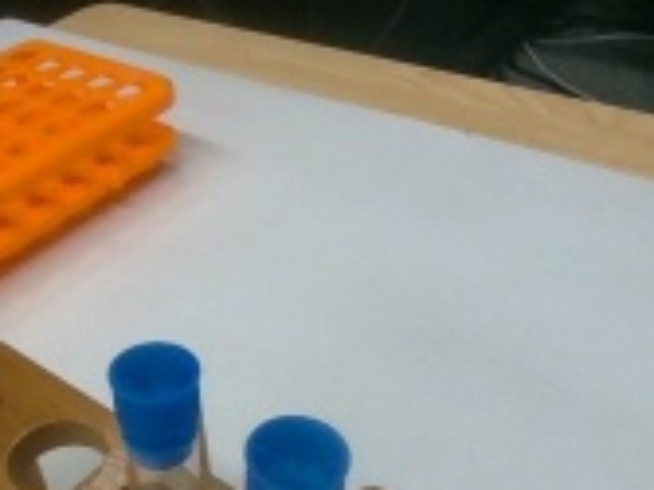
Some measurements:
Looking through the camera, the spot at column 436, row 409 is about 0.306 m away.
The distance separating the spot at column 436, row 409 and the spot at column 338, row 441 is roughly 0.179 m.
The depth of the spot at column 80, row 295 is 0.364 m.
The image puts the spot at column 170, row 186 at a depth of 0.436 m.
From the lens, the spot at column 616, row 260 is about 0.371 m away.
Out of the spot at column 319, row 472 and the spot at column 401, row 468, the one further from the camera is the spot at column 401, row 468.
Measured in 3D, the distance from the spot at column 80, row 295 to the spot at column 319, row 472 is 0.258 m.
